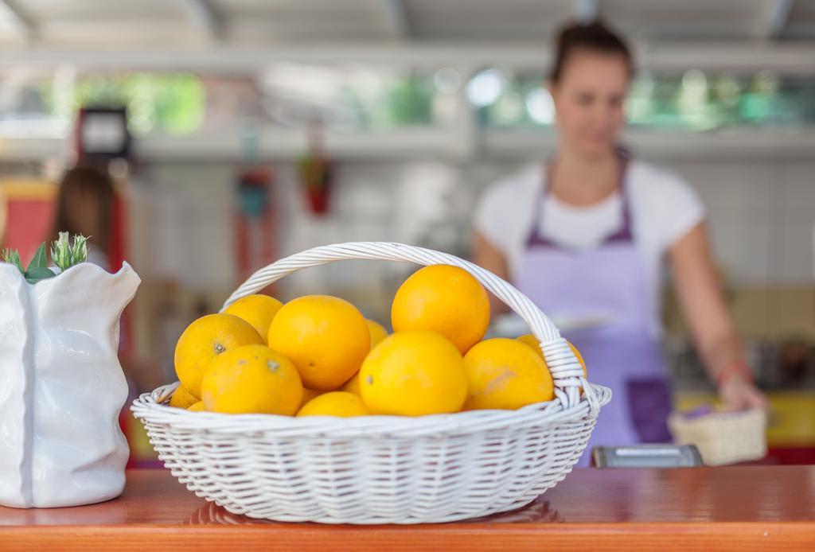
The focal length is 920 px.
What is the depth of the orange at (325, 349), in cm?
92.6
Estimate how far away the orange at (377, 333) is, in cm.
107.5
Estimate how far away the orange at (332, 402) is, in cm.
86.6
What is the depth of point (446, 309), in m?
0.965
